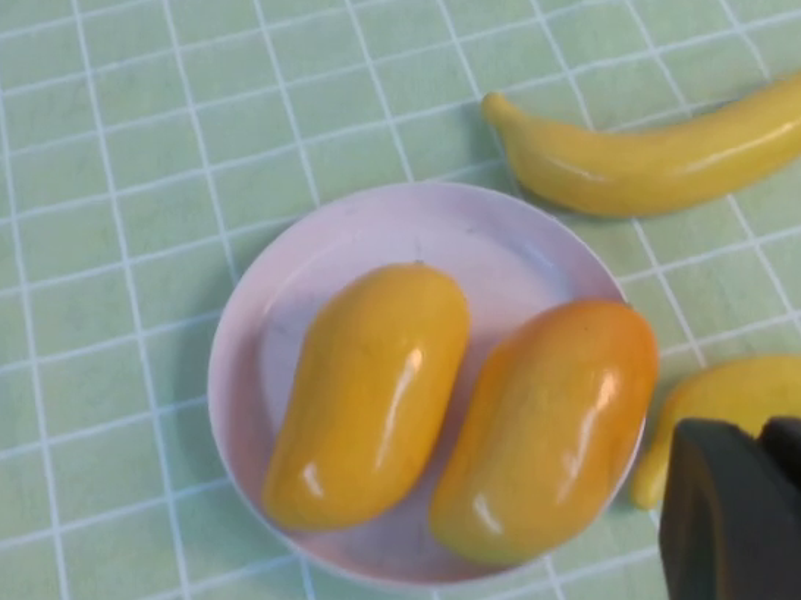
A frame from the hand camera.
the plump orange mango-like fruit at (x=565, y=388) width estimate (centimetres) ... 6
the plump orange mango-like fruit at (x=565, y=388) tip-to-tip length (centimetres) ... 11
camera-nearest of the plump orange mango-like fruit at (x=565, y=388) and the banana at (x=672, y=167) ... plump orange mango-like fruit
